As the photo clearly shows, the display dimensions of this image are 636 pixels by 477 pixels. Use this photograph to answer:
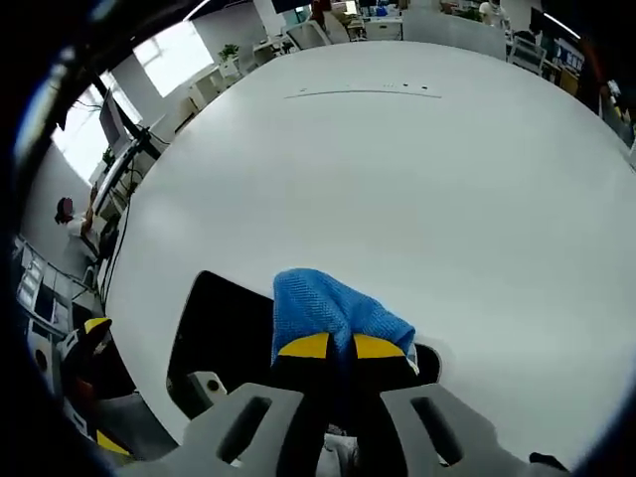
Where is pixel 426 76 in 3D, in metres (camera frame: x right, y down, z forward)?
(0.205, -0.344, 0.297)

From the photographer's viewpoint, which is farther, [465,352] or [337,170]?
[337,170]

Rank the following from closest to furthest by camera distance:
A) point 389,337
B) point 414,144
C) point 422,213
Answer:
point 389,337 → point 422,213 → point 414,144

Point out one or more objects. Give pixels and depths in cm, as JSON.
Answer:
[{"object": "crumpled blue knitted cleaning cloth", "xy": [333, 309], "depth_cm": 10.9}]

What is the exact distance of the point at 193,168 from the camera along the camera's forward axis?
31.3cm

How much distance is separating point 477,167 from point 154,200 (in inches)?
21.34

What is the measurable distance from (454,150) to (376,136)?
94mm

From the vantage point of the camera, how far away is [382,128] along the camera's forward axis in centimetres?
22.6

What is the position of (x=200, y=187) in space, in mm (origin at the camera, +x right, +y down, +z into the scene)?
(-195, -82, 269)

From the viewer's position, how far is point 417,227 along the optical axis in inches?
6.14

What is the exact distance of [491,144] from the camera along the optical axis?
17.9 cm

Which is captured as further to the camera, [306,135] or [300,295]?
[306,135]

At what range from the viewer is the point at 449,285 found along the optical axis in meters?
0.129

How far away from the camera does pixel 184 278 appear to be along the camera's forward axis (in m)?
0.194

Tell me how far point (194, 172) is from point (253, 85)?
41.7cm

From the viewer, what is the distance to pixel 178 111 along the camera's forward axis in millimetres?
2827

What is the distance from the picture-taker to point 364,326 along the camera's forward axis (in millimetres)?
107

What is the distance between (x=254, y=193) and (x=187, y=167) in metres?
0.239
